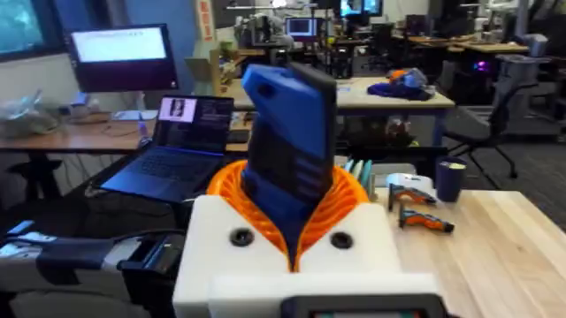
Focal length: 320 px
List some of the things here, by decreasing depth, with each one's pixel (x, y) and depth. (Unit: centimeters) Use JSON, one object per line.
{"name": "black office chair", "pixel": [379, 49], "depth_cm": 570.7}
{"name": "black computer monitor", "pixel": [302, 29], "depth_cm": 507.7}
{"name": "black office chair", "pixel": [497, 120], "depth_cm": 252.5}
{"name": "dark blue cloth", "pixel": [383, 89], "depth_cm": 250.6}
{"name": "black computer monitor", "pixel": [133, 57], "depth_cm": 185.6}
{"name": "clear plastic bag", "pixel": [25, 117], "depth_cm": 170.5}
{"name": "open laptop", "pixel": [187, 147], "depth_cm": 113.7}
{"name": "orange and black tool", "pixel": [396, 192], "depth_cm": 85.3}
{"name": "dark blue mug", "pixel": [450, 170], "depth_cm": 81.7}
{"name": "orange and black tool", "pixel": [407, 216], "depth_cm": 75.3}

